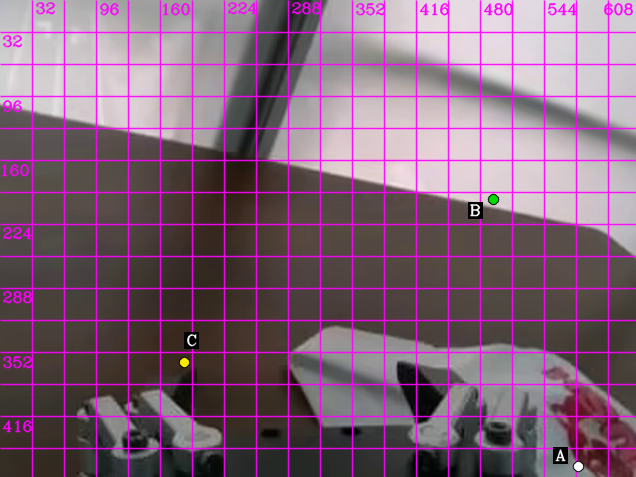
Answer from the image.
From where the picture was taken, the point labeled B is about 1120 mm away.
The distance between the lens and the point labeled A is 406 mm.
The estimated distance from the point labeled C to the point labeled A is 293 mm.
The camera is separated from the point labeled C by 376 mm.
